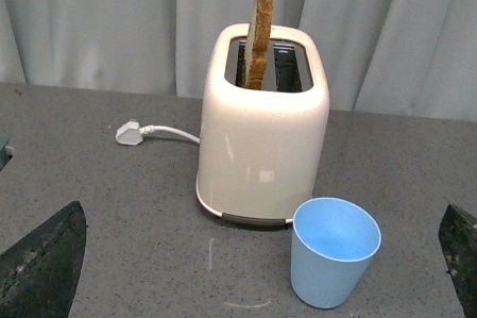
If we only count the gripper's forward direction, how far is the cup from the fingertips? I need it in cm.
~24.3 cm.
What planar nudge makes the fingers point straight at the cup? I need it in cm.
Right by 10.6 cm, down by 22.9 cm.
